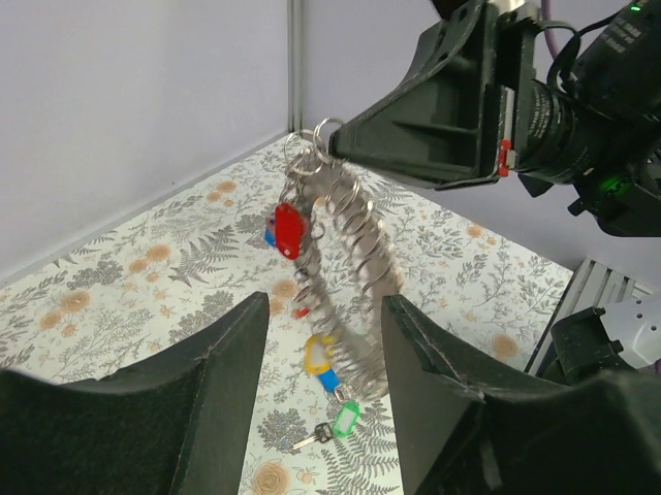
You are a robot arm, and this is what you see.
Question: Is the spot seen at [288, 230] leftward or rightward of the gripper?
Answer: left

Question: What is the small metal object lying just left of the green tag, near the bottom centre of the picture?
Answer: It's a key with a dark head.

Question: What is the forward (approach-axis) distance from the jaw tips to the spot seen at [288, 230], in m?
Answer: approx. 0.067 m

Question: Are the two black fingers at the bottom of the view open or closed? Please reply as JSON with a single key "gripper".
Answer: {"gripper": "open"}

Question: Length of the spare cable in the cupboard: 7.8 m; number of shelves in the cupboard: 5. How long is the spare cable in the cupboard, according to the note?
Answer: 7.8 m

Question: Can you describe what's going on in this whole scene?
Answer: A black robot gripper at the upper right is holding a loop of shiny metal coil or chain that hangs over a white table covering with a fern and flower pattern. Colourful tags in red, blue, yellow and green can be seen around it, and a key lies near the green one. Two black gripper fingers reach in from the bottom of the view, and plain pale walls stand behind the table.

